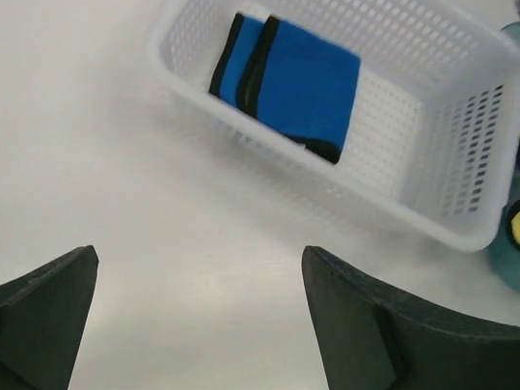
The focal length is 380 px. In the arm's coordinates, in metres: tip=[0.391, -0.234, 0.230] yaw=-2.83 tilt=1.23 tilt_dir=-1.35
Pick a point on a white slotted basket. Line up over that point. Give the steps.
White slotted basket: pixel (426, 163)
Going straight down, the gripper lands at: (151, 303)
Gap right in the picture: about 0.302 m
Gap up in the picture: about 0.158 m
Picture right, in the arm's axes = (cos(yaw), sin(yaw)) = (cos(-2.83), sin(-2.83)) = (-0.952, -0.307)
Picture up, in the arm's axes = (-sin(yaw), cos(yaw)) = (0.307, -0.952)
Move = gap right * picture right + gap up * picture up = 0.302 * (-0.952, -0.307) + 0.158 * (0.307, -0.952) = (-0.239, -0.243) m
Goal = tip + move = (0.391, -0.234) + (-0.239, -0.243) = (0.152, -0.477) m
Distance to move = sqrt((-0.239)^2 + (-0.243)^2) = 0.341 m
Lined up before moving (within 0.02 m)? 0.341 >= 0.02, so no
